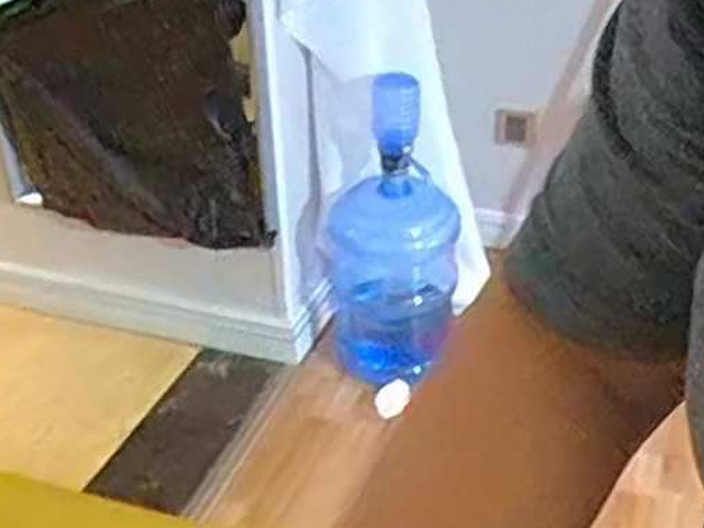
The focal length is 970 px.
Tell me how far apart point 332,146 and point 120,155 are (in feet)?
1.292

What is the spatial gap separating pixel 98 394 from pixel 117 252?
1.034ft

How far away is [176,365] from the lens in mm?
1988

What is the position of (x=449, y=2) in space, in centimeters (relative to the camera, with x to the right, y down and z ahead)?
(19.5, -52.5, 192.0)

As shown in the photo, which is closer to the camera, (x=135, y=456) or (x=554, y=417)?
(x=554, y=417)

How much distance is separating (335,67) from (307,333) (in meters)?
0.554

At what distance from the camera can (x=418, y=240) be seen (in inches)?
70.06

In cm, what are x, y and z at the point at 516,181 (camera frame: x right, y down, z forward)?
(37.4, -18.7, 218.2)

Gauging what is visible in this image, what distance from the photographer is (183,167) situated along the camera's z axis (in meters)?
1.756

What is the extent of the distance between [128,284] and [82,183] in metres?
0.247

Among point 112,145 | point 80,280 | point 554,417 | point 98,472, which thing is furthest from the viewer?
point 80,280

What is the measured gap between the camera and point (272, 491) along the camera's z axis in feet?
5.535

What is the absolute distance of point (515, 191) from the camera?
218.7 cm

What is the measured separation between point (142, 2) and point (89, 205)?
2.099 ft

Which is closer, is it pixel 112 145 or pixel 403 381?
pixel 112 145

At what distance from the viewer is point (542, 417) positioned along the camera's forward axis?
14.44 inches

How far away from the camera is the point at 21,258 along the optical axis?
2.088m

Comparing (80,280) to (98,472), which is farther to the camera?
(80,280)

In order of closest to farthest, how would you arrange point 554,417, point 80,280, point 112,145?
1. point 554,417
2. point 112,145
3. point 80,280

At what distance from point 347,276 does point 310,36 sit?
552 mm

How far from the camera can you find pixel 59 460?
6.084 feet

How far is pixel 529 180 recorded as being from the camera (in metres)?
2.197

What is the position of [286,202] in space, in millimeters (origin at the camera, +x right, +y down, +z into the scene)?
(-123, -117, 1856)
